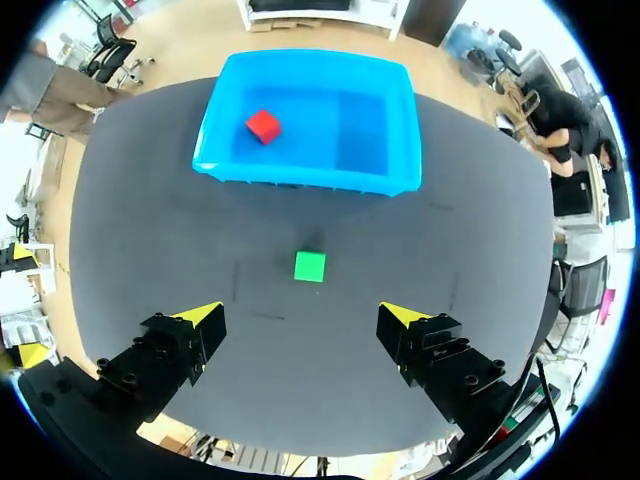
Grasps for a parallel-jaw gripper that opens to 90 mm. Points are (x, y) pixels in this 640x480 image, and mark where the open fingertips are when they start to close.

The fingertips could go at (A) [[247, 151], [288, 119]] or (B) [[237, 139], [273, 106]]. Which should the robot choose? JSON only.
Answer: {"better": "A", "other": "slips"}

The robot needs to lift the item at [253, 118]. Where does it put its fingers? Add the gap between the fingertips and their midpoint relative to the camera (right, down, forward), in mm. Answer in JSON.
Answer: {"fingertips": [[249, 145], [281, 119]], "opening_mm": 53, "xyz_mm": [-54, -129, 244]}

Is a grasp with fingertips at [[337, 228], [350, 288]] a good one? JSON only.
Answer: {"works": false, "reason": "misses"}

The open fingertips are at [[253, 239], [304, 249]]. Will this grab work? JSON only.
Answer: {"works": false, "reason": "finger_hits_object"}

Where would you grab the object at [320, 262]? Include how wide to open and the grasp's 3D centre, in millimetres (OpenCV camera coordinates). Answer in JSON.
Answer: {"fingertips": [[287, 261], [332, 266]], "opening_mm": 51, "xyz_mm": [2, 36, 241]}

